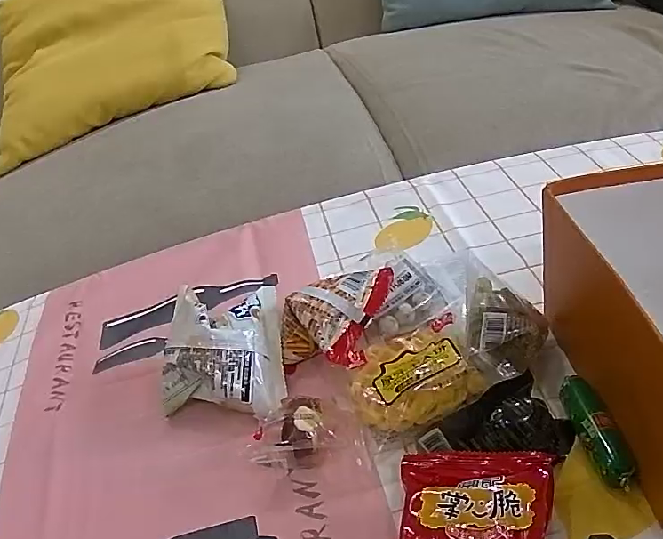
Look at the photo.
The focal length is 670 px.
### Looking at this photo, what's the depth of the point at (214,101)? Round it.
About 104 centimetres

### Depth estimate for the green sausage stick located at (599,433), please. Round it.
About 37 centimetres

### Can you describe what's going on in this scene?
An assortment of packaged snacks is spread out on a table covered with a pink and white patterned tablecloth. An orange box stands at the right side of the table. Behind it is a greyish-beige sofa with a yellow pillow and part of a blue-grey one.

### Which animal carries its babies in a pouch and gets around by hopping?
A kangaroo carries its babies in a pouch and gets around by hopping.

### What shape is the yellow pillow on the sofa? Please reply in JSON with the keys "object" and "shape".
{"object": "yellow pillow", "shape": "square with rounded corners"}

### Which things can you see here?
I can see a sofa, a yellow pillow, a blue-grey pillow, a patterned tablecloth, several packaged snacks, a green sausage-shaped packet and an orange box.

